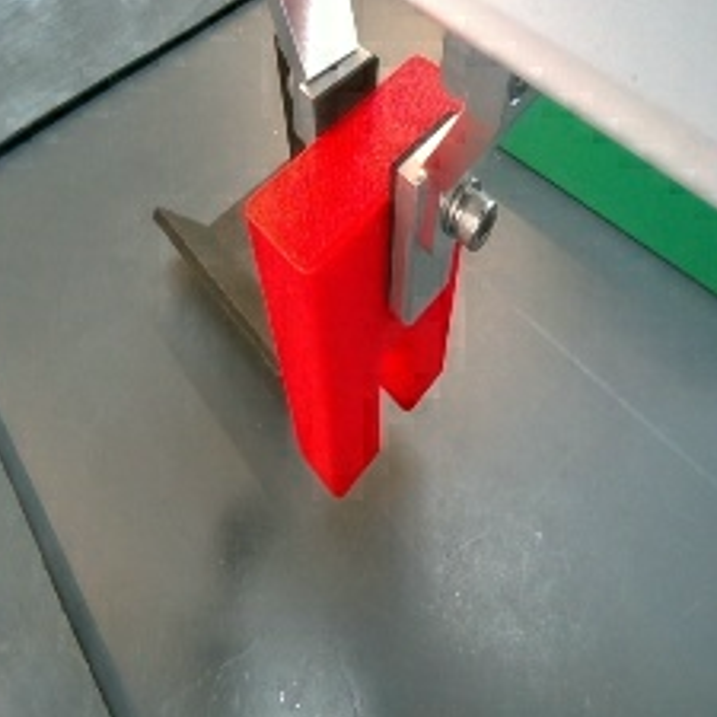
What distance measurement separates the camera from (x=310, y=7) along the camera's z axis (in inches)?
4.74

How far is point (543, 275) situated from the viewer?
29.8 cm

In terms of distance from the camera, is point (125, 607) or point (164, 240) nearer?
point (125, 607)

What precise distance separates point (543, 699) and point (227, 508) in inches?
6.06

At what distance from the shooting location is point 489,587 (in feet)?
0.73

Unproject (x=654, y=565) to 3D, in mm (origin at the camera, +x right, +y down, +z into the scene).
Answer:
(134, 70, 224)

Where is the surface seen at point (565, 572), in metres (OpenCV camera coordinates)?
(0.093, 0.072, 0.225)

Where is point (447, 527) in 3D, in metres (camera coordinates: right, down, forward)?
(0.042, 0.060, 0.236)

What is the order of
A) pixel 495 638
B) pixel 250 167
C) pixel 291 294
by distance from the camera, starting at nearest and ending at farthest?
pixel 291 294 → pixel 495 638 → pixel 250 167

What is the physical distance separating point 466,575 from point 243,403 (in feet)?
0.43

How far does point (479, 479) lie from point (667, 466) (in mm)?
92

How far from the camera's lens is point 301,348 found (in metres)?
0.14

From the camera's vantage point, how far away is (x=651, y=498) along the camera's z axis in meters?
0.24

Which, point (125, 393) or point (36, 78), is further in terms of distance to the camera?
point (36, 78)

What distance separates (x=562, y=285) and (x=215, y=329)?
206 mm

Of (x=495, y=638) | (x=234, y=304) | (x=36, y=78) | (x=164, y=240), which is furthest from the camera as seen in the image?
(x=36, y=78)

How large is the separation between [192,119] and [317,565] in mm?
279

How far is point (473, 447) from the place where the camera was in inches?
9.96

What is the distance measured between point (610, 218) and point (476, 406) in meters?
0.14

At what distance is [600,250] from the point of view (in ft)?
1.00

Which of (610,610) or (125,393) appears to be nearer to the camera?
(610,610)

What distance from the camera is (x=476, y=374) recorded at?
0.27 metres

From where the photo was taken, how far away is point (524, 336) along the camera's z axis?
280 mm
